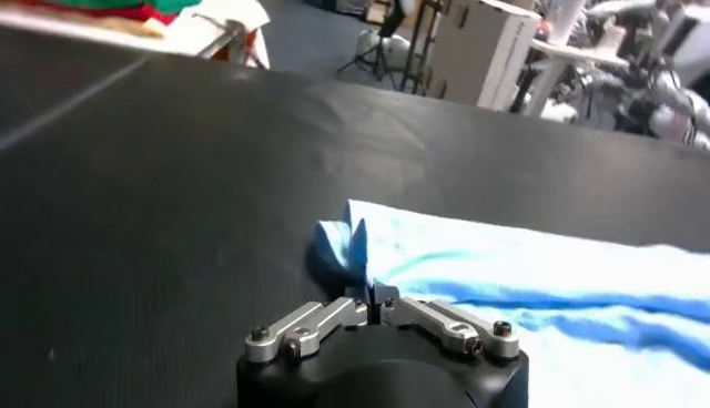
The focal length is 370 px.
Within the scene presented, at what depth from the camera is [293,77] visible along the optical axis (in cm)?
48.7

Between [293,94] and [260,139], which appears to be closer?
[260,139]

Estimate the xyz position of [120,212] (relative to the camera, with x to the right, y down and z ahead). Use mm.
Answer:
(-161, 5, 248)

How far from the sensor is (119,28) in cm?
53.3

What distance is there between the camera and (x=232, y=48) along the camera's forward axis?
1.005 meters

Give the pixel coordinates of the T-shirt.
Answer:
(499, 261)

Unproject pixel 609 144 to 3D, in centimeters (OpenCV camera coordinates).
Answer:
(33.3, -7.9, 47.3)

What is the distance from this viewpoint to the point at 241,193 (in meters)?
0.285

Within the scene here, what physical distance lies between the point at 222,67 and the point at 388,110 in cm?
23.0

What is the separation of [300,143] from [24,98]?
26.9 cm

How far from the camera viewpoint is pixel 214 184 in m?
0.287

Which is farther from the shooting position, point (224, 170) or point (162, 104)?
point (162, 104)

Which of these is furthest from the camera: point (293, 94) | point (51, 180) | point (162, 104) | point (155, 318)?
point (293, 94)

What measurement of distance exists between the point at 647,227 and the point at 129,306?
41.4cm

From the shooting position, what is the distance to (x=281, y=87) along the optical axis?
1.509ft

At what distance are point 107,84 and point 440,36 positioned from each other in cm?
153.1

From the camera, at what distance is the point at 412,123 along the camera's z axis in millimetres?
431

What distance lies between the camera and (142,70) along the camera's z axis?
1.440 feet
